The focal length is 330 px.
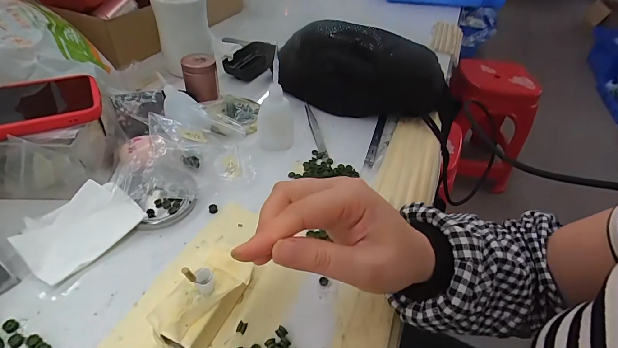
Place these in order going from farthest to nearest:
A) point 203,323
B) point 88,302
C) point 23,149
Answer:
point 23,149 > point 88,302 > point 203,323

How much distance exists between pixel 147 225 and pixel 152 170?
5.5 centimetres

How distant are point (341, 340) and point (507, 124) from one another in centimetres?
178.8

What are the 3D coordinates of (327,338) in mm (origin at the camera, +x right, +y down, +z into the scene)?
(14, 127, 256)

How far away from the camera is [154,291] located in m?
0.275

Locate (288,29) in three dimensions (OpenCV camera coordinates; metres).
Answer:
(-0.055, -0.381, 0.879)

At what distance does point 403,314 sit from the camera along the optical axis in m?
0.260

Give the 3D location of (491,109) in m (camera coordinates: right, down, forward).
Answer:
(0.739, -0.262, 1.344)

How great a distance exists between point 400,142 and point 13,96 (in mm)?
448

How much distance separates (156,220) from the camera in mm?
324

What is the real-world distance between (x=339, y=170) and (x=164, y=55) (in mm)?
357

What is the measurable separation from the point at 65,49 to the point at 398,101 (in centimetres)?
42.8

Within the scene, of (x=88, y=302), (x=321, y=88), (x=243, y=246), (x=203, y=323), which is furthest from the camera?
(x=321, y=88)

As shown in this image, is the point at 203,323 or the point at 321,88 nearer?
the point at 203,323

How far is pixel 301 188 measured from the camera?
21.4 centimetres

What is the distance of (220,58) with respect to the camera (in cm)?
59.9

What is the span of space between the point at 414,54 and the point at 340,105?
0.122 m

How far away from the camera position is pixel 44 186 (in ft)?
1.065

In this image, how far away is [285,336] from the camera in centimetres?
25.2

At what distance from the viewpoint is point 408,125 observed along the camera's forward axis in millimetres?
470

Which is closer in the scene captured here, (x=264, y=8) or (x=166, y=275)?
(x=166, y=275)

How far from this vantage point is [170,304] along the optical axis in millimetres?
231

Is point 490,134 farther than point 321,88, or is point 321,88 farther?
point 490,134
